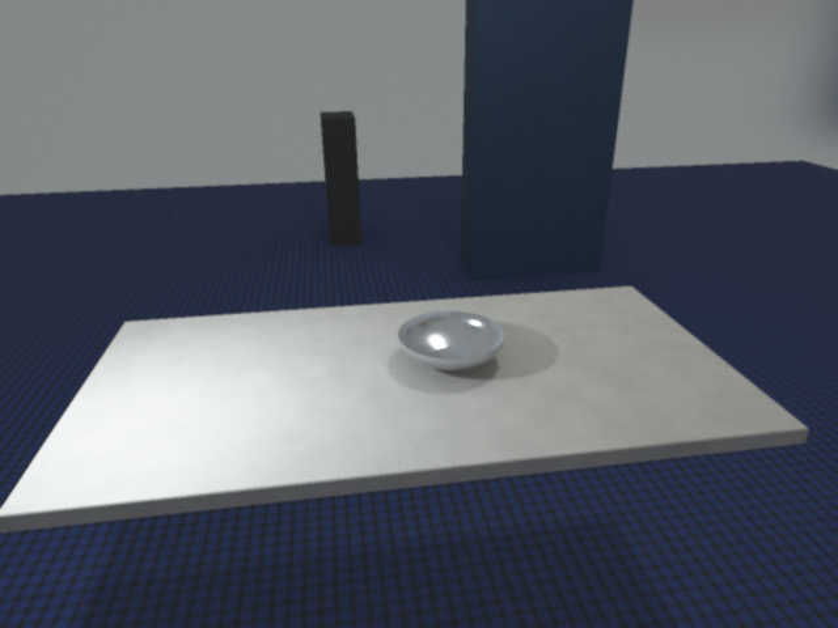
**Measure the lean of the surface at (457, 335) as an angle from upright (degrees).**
61

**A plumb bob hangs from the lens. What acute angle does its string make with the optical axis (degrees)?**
65

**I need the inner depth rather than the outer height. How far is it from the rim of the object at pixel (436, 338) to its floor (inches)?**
2.0

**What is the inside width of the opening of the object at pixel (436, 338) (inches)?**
7.6

